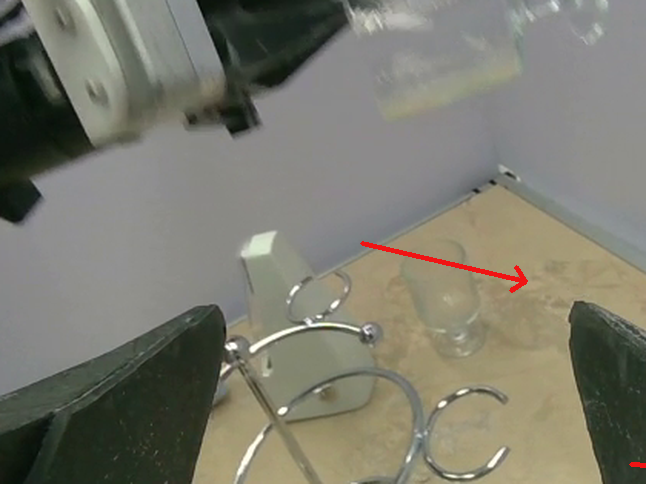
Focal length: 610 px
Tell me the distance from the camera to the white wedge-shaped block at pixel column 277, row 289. 567 mm
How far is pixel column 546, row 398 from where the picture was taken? 548 mm
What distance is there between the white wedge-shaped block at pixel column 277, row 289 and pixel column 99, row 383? 467 mm
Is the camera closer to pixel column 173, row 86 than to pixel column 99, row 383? No
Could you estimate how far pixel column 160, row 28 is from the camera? 166 mm
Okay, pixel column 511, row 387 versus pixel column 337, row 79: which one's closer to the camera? Pixel column 511, row 387
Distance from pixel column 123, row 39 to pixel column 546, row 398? 507 mm
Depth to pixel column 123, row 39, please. 161 mm
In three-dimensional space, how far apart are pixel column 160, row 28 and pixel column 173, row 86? 16 mm
